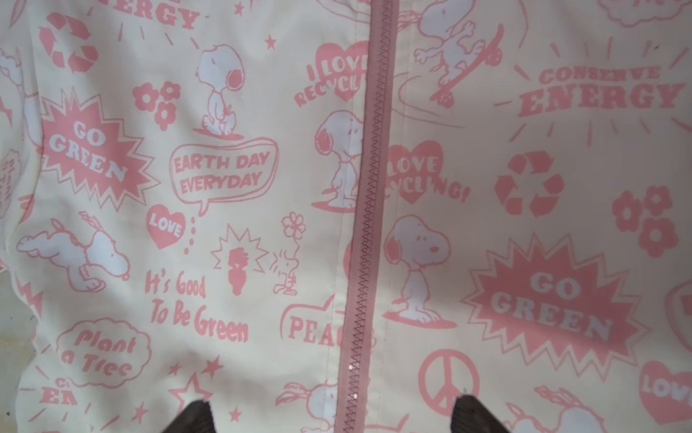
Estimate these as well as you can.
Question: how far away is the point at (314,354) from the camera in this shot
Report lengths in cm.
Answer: Approximately 17.0cm.

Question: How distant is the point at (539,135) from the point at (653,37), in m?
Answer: Somewhere around 0.056m.

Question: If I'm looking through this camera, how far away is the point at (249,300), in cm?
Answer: Approximately 17.8cm.

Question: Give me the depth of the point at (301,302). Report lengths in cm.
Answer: The depth is 17.2cm.

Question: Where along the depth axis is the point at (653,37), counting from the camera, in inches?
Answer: Approximately 6.0in.

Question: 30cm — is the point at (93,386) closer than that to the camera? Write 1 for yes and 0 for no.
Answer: 1

